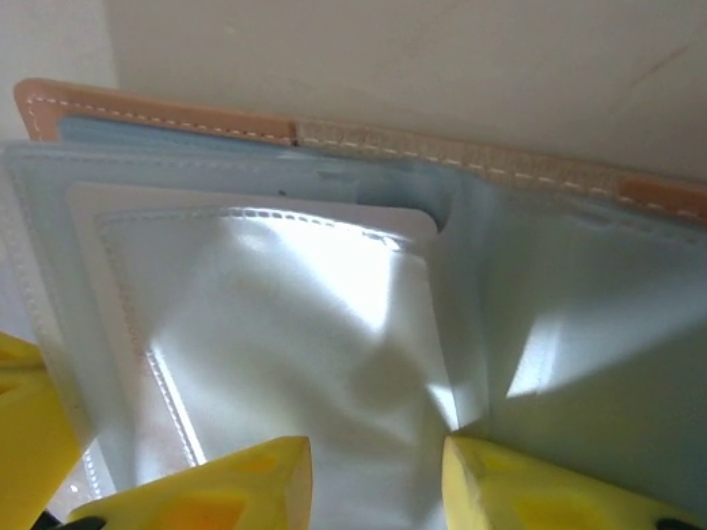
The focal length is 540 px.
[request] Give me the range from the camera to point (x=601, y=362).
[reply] Approx. 68 millimeters.
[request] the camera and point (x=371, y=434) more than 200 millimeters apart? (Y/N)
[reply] N.
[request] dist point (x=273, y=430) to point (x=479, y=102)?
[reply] Approx. 72 millimeters.
